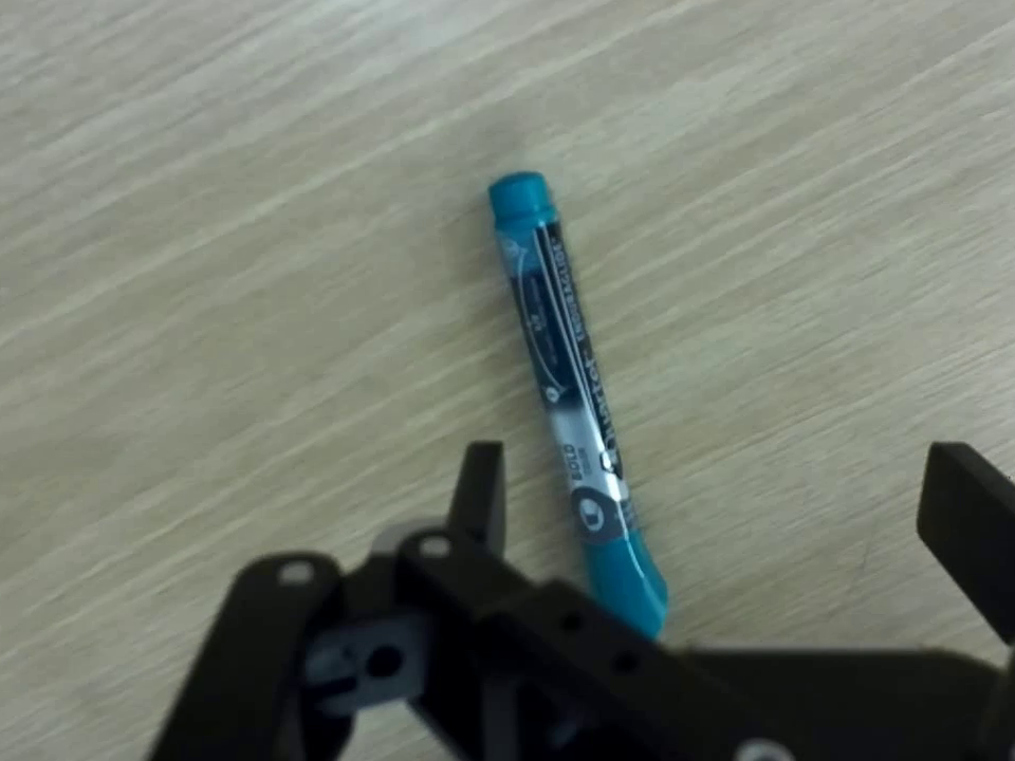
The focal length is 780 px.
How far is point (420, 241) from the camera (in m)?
0.192
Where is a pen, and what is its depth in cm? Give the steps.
Location: (627, 582)
Opposite edges: (548, 415), (605, 398)
Size in the image = √((605 − 548)² + (415 − 398)²) = 59 px
Actual size ≈ 1.5 cm
Distance from the camera = focal length × actual size / size in the image = 780 × 1.5 / 59 = 19.8 cm
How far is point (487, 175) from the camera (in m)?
0.189
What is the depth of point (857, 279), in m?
0.205
